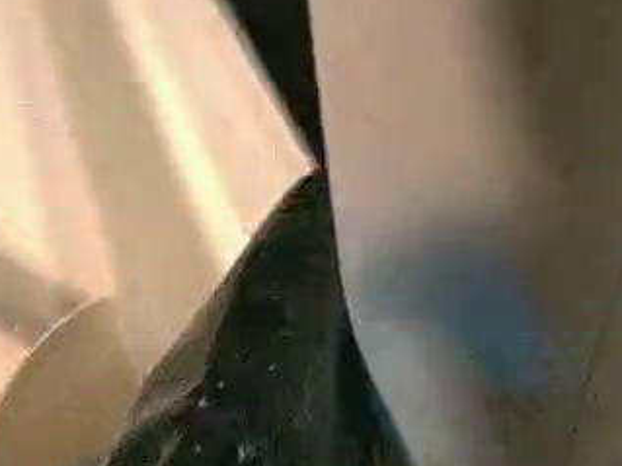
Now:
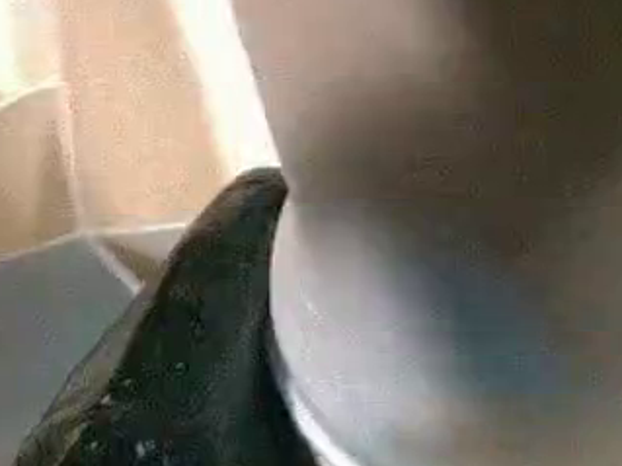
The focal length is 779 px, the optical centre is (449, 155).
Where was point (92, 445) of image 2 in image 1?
on the gripper
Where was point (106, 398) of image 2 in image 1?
on the gripper
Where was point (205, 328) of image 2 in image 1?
on the gripper
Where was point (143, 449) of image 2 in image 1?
on the gripper
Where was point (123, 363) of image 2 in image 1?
on the gripper
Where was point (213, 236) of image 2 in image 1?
on the gripper
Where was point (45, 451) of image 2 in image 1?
on the gripper
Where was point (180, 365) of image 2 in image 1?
on the gripper
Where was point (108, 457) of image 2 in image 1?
on the gripper
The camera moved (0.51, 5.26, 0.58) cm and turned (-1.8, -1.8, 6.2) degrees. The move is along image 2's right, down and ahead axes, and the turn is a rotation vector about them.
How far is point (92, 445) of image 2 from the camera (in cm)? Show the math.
In image 1: it moves with the camera, so can't triangulate
Depth by eye ≈ 6.0 cm
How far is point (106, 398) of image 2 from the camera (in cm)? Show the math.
In image 1: it moves with the camera, so can't triangulate
Depth by eye ≈ 6.3 cm
